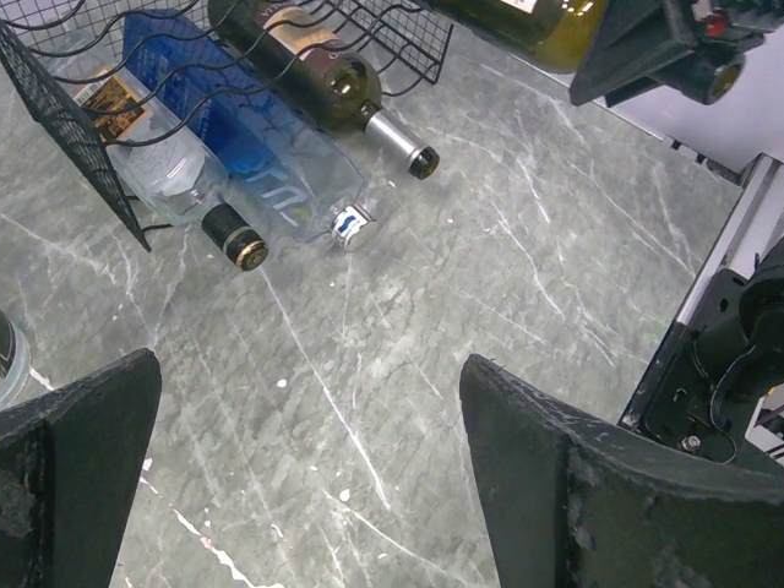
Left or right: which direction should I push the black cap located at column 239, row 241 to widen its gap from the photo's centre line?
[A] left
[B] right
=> A
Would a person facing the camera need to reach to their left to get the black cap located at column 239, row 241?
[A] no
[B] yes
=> A
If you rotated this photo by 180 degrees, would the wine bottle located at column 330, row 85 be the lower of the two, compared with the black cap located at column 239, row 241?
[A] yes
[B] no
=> A
